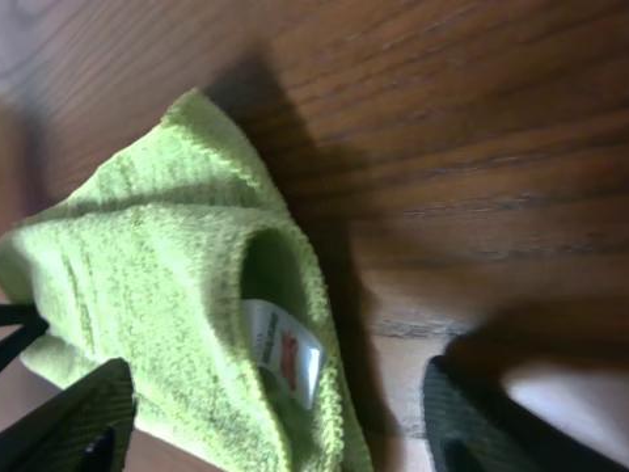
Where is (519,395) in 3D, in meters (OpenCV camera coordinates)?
(0.039, 0.031, 0.086)

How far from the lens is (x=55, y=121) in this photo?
0.240m

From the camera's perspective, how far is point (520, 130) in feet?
0.260

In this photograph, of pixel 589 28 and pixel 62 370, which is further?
pixel 62 370

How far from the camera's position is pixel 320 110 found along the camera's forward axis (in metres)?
0.108

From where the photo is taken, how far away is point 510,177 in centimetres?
8.1

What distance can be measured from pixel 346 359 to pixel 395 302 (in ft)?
0.078

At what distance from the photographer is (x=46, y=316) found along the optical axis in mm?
258

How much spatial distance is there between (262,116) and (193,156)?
0.089ft

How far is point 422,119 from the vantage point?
0.091 meters

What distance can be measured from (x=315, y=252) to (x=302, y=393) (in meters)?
0.037

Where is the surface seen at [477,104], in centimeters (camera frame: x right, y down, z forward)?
(3.1, -2.5, 8.3)

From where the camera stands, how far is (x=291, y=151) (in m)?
0.117

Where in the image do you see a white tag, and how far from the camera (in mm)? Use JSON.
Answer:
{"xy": [285, 346], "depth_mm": 108}

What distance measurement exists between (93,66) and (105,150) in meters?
0.040

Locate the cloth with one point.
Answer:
(161, 289)

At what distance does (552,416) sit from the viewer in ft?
0.271

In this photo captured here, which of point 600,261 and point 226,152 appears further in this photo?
point 226,152

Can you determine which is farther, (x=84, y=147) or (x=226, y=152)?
(x=84, y=147)
